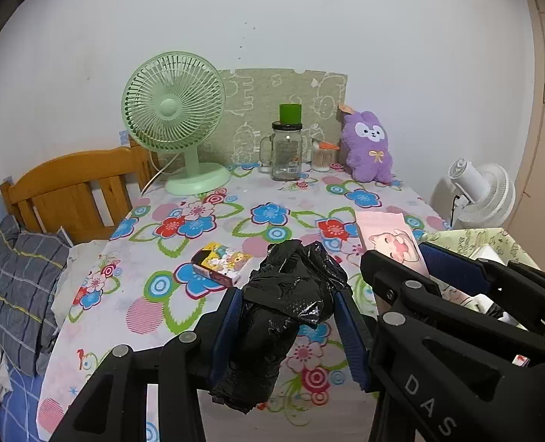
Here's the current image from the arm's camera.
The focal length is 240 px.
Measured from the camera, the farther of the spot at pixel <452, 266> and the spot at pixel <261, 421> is the spot at pixel <261, 421>.
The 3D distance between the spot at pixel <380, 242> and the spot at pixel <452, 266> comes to 1.9 inches.
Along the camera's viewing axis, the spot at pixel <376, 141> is 21.8 inches out.
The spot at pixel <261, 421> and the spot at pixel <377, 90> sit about 30.8 inches from each other.
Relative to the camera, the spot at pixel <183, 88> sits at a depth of 14.1 inches.
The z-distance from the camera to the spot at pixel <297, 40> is 19.4 inches.
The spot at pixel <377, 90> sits 22.6 inches from the camera.
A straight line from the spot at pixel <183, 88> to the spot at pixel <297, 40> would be 14.1 inches long.
